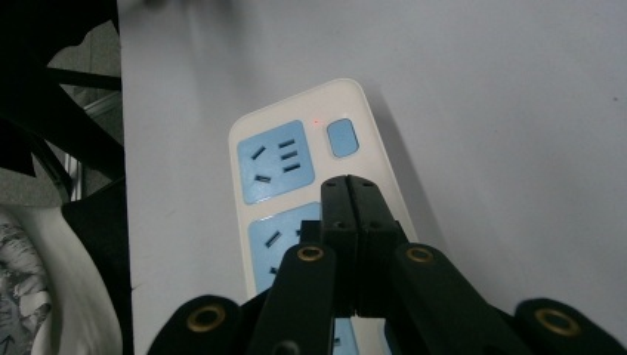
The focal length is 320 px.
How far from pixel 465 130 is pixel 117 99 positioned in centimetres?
143.8

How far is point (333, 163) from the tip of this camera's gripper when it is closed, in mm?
28

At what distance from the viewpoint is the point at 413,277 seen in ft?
0.201

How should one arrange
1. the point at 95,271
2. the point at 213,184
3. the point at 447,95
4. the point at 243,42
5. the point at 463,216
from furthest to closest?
the point at 95,271 > the point at 243,42 > the point at 213,184 > the point at 447,95 > the point at 463,216

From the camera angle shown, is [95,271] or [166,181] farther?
[95,271]

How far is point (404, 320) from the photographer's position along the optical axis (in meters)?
0.061

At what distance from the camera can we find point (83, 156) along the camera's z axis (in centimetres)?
46.8

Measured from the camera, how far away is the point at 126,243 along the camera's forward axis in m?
0.325

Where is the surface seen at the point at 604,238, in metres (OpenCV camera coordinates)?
(0.112, 0.024, 0.123)

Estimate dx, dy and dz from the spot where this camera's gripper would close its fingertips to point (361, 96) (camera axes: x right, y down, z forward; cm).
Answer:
(1.3, -4.3, 3.4)

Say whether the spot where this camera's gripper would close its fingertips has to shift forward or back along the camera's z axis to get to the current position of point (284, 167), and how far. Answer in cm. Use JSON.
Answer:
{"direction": "forward", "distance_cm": 3.2}

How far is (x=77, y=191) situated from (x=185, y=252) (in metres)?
1.266

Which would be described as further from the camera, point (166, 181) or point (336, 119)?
point (166, 181)

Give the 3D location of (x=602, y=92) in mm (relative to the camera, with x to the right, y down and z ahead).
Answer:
(129, -38, 142)

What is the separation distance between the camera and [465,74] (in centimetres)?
16.6

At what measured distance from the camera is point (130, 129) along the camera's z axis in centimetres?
23.0

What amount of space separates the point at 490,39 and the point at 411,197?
3.79 inches

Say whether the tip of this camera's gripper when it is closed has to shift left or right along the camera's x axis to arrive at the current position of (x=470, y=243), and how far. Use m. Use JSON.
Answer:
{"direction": "right", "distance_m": 0.059}

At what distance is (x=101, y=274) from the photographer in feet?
1.025

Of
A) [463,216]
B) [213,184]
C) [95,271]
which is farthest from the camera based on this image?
[95,271]

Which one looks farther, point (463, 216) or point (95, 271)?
point (95, 271)

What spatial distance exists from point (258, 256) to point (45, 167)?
137.8 cm

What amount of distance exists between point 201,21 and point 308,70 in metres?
0.113

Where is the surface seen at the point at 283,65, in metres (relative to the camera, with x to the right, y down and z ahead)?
(-0.019, -0.072, 0.208)

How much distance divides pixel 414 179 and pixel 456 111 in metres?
0.041

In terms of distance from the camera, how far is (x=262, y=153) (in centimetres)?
15.1

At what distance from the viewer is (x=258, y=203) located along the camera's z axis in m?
0.142
